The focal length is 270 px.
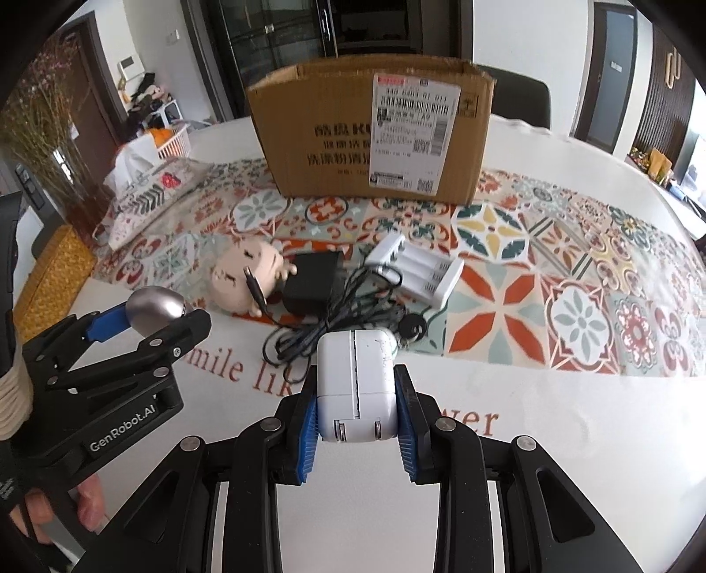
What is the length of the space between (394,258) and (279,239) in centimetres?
12.6

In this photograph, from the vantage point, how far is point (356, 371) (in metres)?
0.095

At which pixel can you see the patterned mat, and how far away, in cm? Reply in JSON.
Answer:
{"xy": [573, 265], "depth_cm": 22.2}

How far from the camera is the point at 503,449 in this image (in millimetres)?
66

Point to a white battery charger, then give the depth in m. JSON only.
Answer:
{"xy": [419, 269], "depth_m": 0.228}

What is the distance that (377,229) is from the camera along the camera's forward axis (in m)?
0.267

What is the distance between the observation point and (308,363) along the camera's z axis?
199 millimetres

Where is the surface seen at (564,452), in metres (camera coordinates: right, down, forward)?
(0.156, 0.112, 0.136)

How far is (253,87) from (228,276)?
0.189 meters

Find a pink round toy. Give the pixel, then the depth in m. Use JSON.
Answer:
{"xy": [239, 279], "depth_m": 0.205}

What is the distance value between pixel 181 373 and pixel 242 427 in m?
0.084

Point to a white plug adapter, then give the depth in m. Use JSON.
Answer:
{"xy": [357, 383], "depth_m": 0.093}

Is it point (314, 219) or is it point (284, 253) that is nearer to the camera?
point (284, 253)

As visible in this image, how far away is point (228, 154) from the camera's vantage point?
446mm

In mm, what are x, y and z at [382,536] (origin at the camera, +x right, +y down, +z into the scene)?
(17, 152, 129)

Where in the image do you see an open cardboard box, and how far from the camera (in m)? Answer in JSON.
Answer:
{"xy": [374, 136], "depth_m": 0.224}

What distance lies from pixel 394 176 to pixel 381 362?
229 millimetres

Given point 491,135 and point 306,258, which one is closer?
point 306,258

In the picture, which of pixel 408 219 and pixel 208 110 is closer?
pixel 408 219

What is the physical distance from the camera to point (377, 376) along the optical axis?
0.093 m

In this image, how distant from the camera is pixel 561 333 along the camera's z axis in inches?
7.37

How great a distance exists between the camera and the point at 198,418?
0.182 meters
